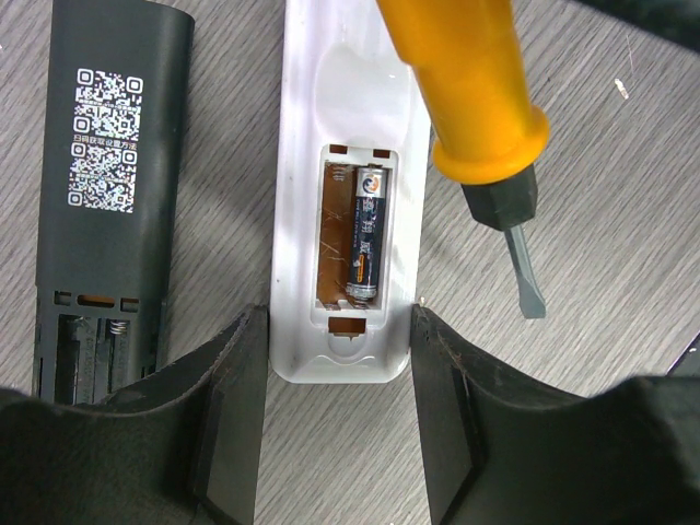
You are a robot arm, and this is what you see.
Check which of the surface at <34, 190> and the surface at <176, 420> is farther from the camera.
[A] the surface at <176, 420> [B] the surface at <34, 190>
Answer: [B] the surface at <34, 190>
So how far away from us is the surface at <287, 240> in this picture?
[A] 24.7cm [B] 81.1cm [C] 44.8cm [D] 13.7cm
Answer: [D] 13.7cm
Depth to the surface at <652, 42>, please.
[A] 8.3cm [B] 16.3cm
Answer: [B] 16.3cm
